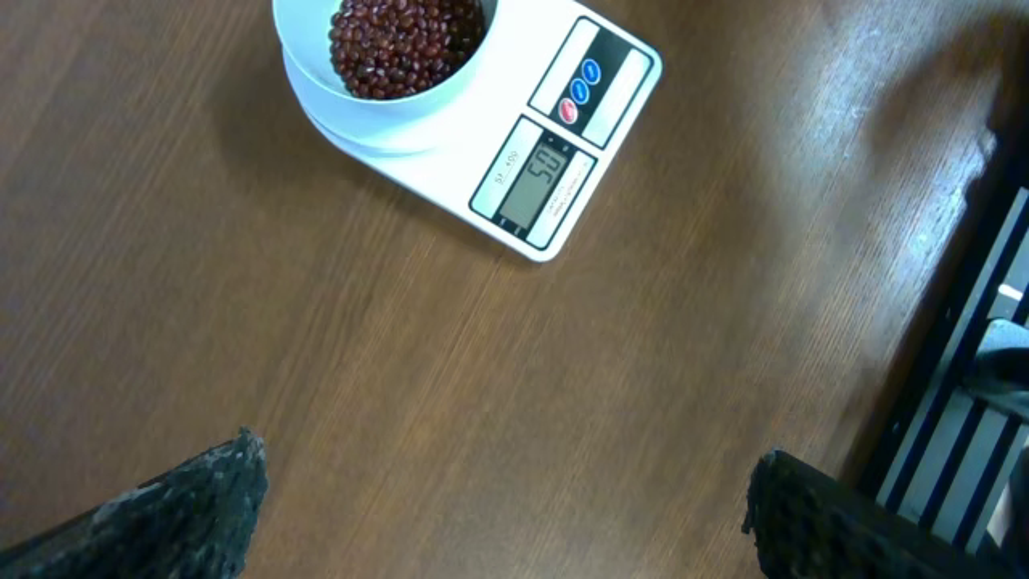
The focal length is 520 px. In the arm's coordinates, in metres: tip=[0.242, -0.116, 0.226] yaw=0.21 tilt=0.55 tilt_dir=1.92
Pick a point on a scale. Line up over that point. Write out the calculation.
Scale: at (502, 147)
Where the gripper would land: (545, 379)
Error right in the picture ≈ -0.027 m
Error up in the picture ≈ 0.143 m
Picture right, in the arm's axes = (cos(yaw), sin(yaw)) = (cos(0.21), sin(0.21)) = (0.978, 0.208)
Picture up, in the arm's axes = (-sin(yaw), cos(yaw)) = (-0.208, 0.978)
Move = error right * picture right + error up * picture up = -0.027 * (0.978, 0.208) + 0.143 * (-0.208, 0.978) = (-0.056, 0.134) m
Target = tip + move = (0.242, -0.116) + (-0.056, 0.134) = (0.186, 0.018) m
Distance to move = sqrt((-0.056)^2 + 0.134^2) = 0.145 m
Lined up already (within 0.02 m)? 0.145 >= 0.02, so no
